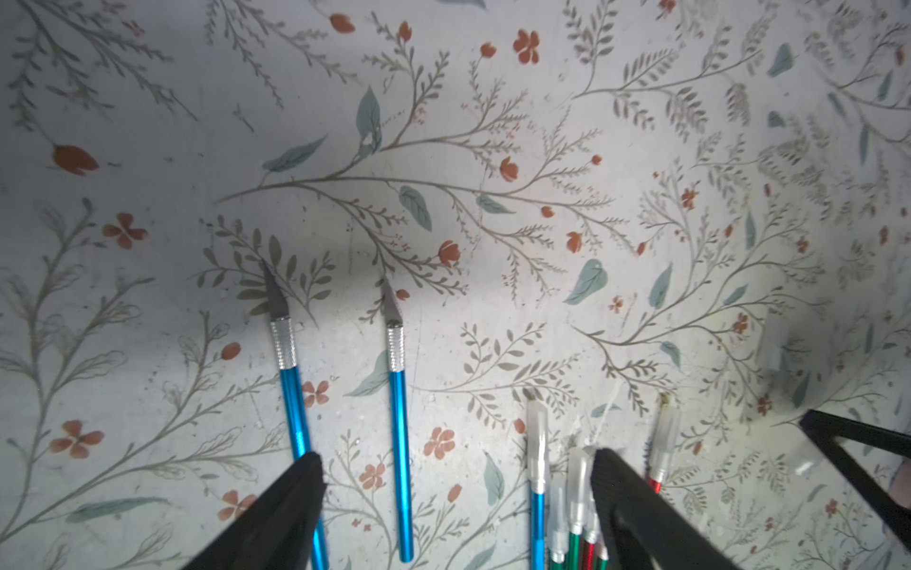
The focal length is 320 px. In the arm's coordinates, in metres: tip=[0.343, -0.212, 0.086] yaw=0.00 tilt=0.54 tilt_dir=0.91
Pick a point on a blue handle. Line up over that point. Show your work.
Blue handle: pixel (292, 393)
Spot straight below the gripper: (408, 388)
Error right in the picture ≈ -0.050 m
Error up in the picture ≈ 0.005 m
Picture right, in the arm's axes = (cos(yaw), sin(yaw)) = (cos(0.00), sin(0.00)) = (1.000, 0.000)
Picture up, in the arm's axes = (-sin(yaw), cos(yaw)) = (0.000, 1.000)
Move = error right · picture right + error up · picture up = -0.050 · (1.000, 0.000) + 0.005 · (0.000, 1.000) = (-0.050, 0.005) m
Goal = tip + move = (0.343, -0.212) + (-0.050, 0.005) = (0.293, -0.207) m
Length of the move = √((-0.050)² + 0.005²) = 0.050 m
Already lined up (within 0.02 m)? 0.050 ≥ 0.02, so no
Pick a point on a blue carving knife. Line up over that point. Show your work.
Blue carving knife: pixel (280, 319)
Spot straight below the gripper: (408, 388)
Error right in the picture ≈ -0.054 m
Error up in the picture ≈ 0.035 m
Picture right, in the arm's axes = (cos(yaw), sin(yaw)) = (cos(0.00), sin(0.00)) = (1.000, 0.000)
Picture up, in the arm's axes = (-sin(yaw), cos(yaw)) = (0.000, 1.000)
Move = error right · picture right + error up · picture up = -0.054 · (1.000, 0.000) + 0.035 · (0.000, 1.000) = (-0.054, 0.035) m
Goal = tip + move = (0.343, -0.212) + (-0.054, 0.035) = (0.289, -0.177) m
Length of the move = √((-0.054)² + 0.035²) = 0.064 m
Already lined up (within 0.02 m)? 0.064 ≥ 0.02, so no
